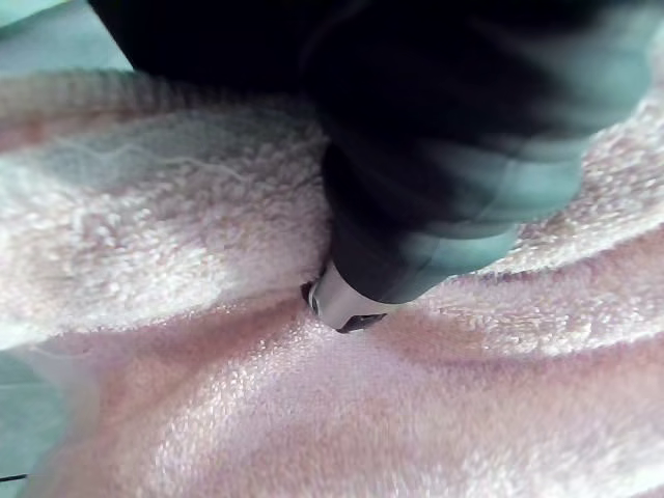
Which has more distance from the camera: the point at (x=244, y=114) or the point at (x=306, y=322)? The point at (x=306, y=322).
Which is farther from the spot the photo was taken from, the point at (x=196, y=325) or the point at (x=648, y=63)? The point at (x=196, y=325).
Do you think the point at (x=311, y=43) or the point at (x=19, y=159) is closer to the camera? The point at (x=311, y=43).
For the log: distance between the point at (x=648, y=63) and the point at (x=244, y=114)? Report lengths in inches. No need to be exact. 3 inches.
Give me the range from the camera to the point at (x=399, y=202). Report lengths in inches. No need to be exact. 3 inches.
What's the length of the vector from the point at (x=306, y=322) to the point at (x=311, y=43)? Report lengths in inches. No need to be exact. 3 inches.
